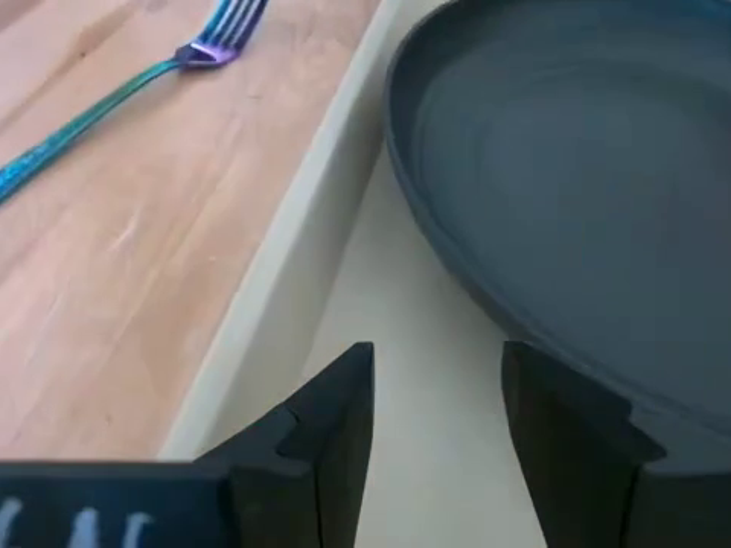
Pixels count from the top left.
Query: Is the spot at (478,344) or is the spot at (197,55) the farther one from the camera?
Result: The spot at (197,55)
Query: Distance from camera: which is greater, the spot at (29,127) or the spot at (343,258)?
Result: The spot at (29,127)
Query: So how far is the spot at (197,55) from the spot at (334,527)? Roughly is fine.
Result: Around 243 millimeters
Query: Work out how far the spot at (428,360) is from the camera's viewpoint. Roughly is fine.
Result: Around 157 millimeters
